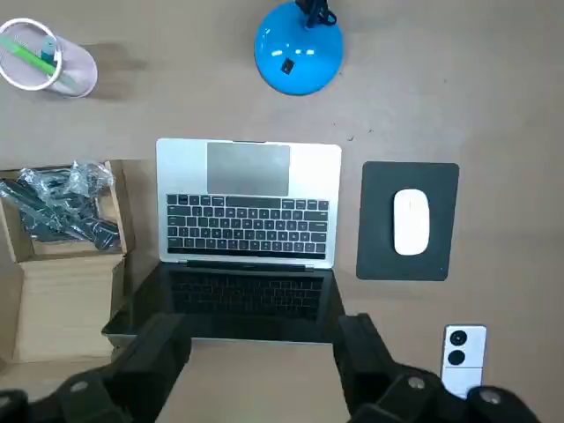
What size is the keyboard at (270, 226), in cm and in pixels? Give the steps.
Real size ≈ 27.3 cm
Opposite edges: (167, 223), (327, 229)
Apparent size = √((327 − 167)² + (229 − 223)²) = 160 px
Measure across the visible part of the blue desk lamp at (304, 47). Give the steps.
Real size ≈ 13.7 cm
Opposite edges: (255, 47), (343, 47)
Apparent size = 343 − 255 = 88 px
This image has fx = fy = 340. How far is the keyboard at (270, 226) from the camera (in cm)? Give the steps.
Depth = focal length × real size / apparent size = 340 × 27.3 / 160 = 58.0 cm
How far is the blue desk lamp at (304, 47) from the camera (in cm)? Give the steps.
Depth = focal length × real size / apparent size = 340 × 13.7 / 88 = 52.9 cm
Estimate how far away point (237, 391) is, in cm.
64.6
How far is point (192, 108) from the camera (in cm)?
55.5
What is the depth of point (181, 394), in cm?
64.8
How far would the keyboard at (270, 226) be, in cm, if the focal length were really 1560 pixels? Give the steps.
Depth = focal length × real size / apparent size = 1560 × 27.3 / 160 = 266.2 cm
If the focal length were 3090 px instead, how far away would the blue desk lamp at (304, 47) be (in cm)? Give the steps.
Depth = focal length × real size / apparent size = 3090 × 13.7 / 88 = 481.1 cm
